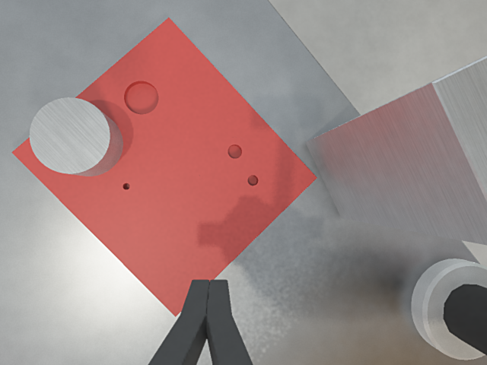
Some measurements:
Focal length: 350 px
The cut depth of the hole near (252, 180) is 9 mm.
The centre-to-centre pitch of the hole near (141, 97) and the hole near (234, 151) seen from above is 92 mm.
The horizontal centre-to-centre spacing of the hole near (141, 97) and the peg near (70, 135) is 58 mm.
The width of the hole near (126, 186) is 6 mm.
